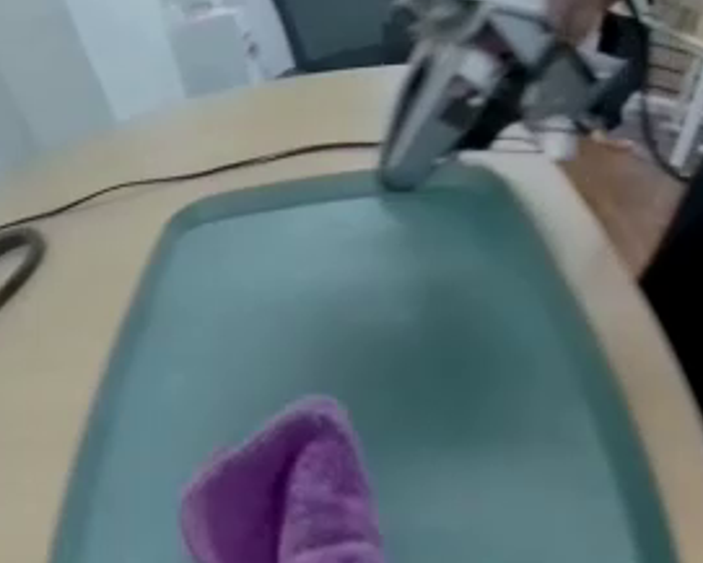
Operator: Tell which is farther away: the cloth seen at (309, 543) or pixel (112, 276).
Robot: pixel (112, 276)
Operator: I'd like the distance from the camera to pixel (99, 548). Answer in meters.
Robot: 0.112m
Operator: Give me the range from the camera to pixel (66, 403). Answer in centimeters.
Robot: 17.7cm
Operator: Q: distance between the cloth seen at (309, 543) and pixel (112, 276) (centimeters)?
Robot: 25.6cm
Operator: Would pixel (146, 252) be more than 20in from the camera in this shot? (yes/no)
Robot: no
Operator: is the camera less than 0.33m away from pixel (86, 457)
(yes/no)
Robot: yes
